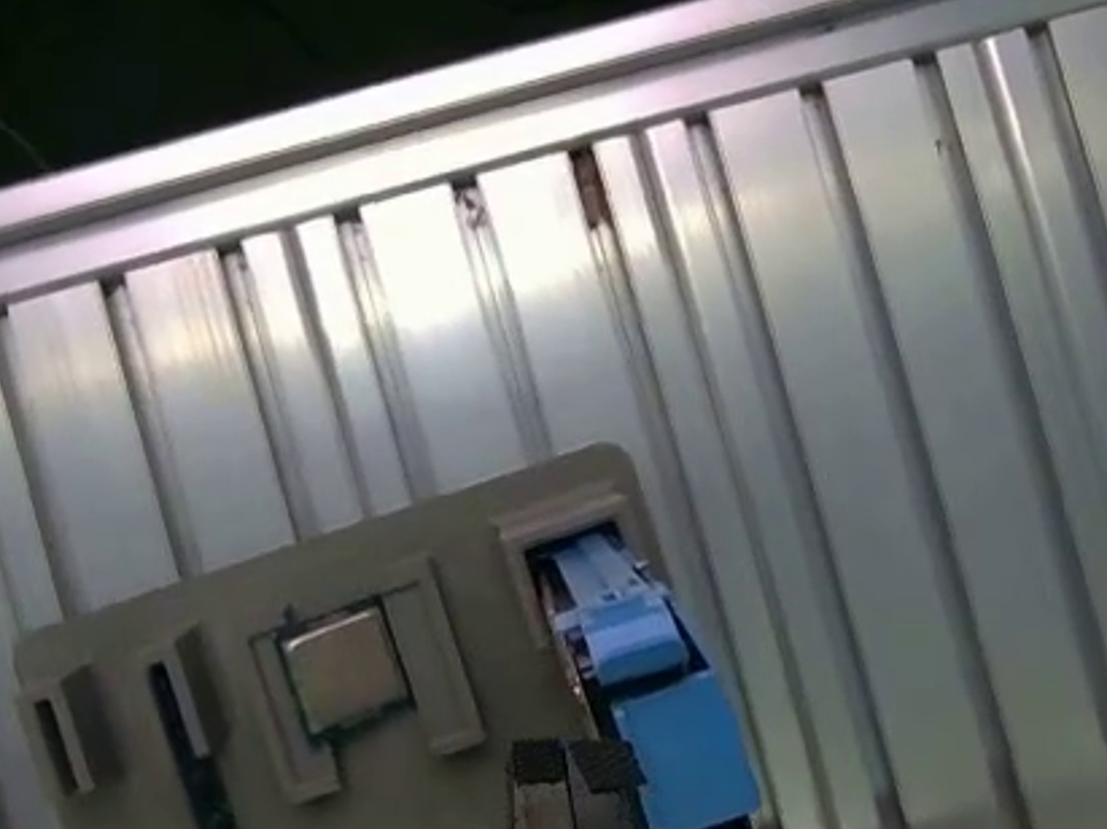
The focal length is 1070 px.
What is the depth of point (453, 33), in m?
1.178
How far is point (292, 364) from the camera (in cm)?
35.2
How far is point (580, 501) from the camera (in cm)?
33.5
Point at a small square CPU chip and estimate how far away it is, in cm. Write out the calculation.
Pixel: (348, 668)
Opposite edges: (326, 618), (363, 718)
Span in pixels = √((363 − 326)² + (718 − 618)²) = 107 px
True span ≈ 3.3 cm
Depth = focal length × true span ÷ span in pixels = 1070 × 3.3 ÷ 107 = 33.0 cm
